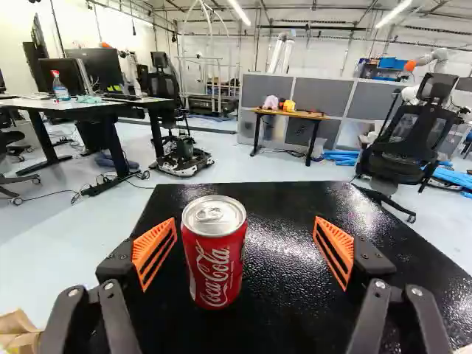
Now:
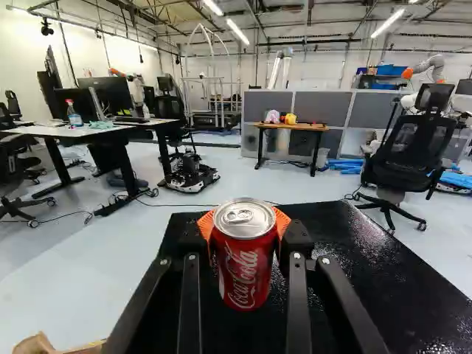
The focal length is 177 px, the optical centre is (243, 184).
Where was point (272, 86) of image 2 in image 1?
[272, 71]
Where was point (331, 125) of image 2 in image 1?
[330, 115]
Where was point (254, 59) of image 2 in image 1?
[255, 42]
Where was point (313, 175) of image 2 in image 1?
[308, 164]
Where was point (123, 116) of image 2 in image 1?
[113, 92]
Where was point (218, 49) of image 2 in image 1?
[217, 29]
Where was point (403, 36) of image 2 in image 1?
[407, 29]
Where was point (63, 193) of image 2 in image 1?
[48, 171]
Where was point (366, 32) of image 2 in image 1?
[371, 22]
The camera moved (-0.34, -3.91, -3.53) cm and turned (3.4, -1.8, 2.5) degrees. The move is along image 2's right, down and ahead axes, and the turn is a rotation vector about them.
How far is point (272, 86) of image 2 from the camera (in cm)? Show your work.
In image 1: (272, 71)
Lens distortion: small
Without the rotation = (272, 71) rotated by (-3.4, 1.8, -2.5) degrees = (272, 84)
Shift in y = 84 - 86 = -2 px, too small to triangulate
Depth by eye: about 306.5 cm
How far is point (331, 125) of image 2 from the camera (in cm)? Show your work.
In image 1: (330, 115)
Lens distortion: small
Without the rotation = (330, 115) rotated by (-3.4, 1.8, -2.5) degrees = (332, 122)
Shift in y = 122 - 125 = -3 px, too small to triangulate
Depth by eye: about 284.6 cm
